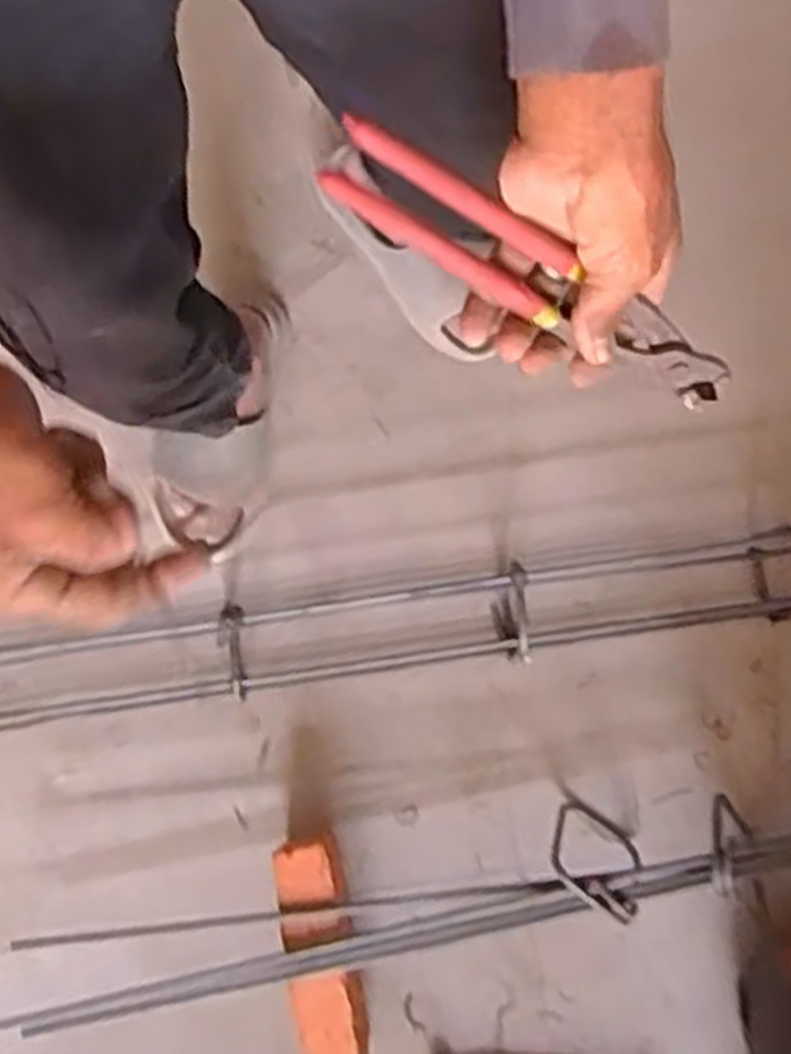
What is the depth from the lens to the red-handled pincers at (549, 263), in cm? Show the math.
Edge pixels: (332, 164), (714, 402)
True size across the view ≈ 21.2 cm
Size in the image = √((714 - 332)² + (402 - 164)²) = 450 px
Focal length ≈ 1030 px
Distance = focal length · true size / size in the image = 1030 · 21.2 / 450 = 48.5 cm
